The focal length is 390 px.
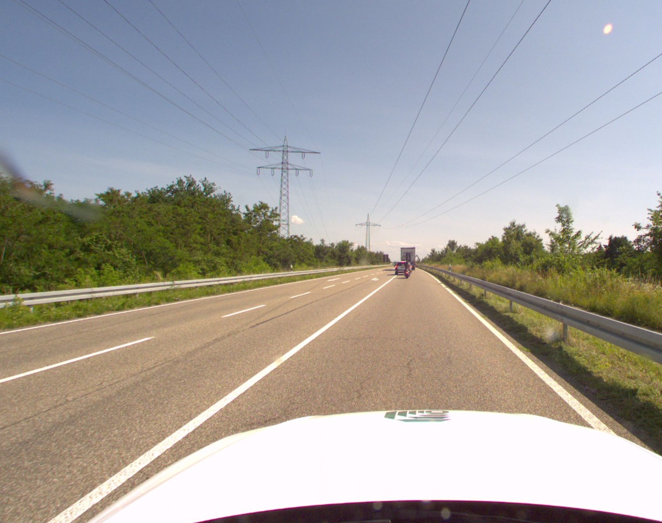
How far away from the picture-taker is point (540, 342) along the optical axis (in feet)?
20.8

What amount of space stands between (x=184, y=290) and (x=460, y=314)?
13.4 m

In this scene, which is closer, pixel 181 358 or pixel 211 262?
pixel 181 358

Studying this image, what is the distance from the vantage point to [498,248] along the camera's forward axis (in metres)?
42.4

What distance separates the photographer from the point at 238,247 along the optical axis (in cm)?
4368

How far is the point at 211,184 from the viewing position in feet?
163

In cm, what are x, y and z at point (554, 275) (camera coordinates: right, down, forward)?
(1073, 68, 1722)

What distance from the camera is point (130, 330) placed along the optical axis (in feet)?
33.5

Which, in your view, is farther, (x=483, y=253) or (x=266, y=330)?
(x=483, y=253)

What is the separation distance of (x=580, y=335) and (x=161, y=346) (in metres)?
7.83

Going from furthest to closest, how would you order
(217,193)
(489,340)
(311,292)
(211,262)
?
(217,193), (211,262), (311,292), (489,340)

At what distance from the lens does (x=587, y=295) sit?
1214 centimetres

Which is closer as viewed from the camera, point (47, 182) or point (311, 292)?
point (311, 292)

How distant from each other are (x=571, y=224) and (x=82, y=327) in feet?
76.7

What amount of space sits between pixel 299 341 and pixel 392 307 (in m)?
5.37

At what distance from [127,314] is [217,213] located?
30944mm

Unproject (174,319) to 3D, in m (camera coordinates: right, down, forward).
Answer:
(-4.06, 1.56, 11.83)

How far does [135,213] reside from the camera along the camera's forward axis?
31.8m

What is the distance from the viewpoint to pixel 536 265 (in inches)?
961

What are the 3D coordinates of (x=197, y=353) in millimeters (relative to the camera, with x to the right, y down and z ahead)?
(-2100, 1505, 7121)

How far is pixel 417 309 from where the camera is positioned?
11.7 meters

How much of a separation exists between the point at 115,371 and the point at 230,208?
47650 millimetres

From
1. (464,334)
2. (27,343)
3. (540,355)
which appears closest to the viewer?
(540,355)
